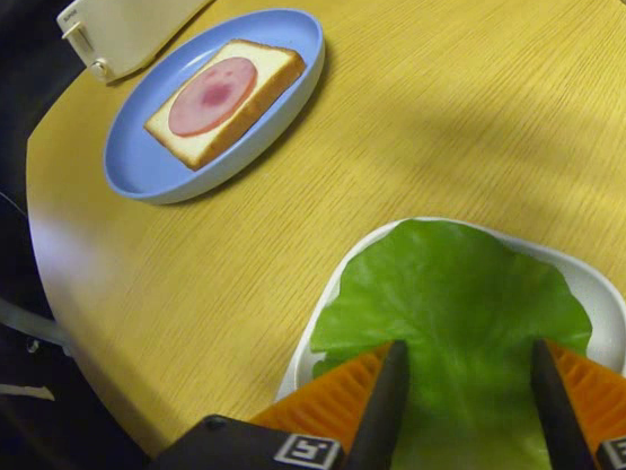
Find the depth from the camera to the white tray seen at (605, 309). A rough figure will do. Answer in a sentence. The camera is separated from the white tray seen at (605, 309) by 0.12 m.
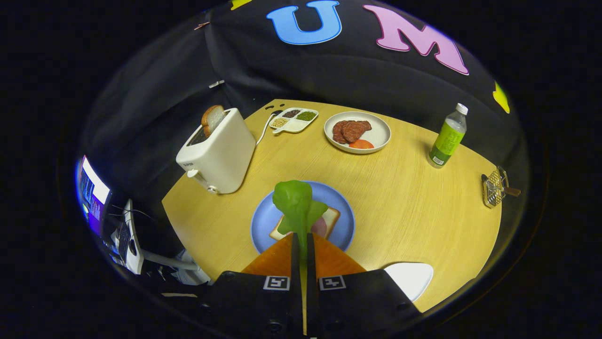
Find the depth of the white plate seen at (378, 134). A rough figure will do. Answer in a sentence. The camera is separated from the white plate seen at (378, 134) by 0.43 m.
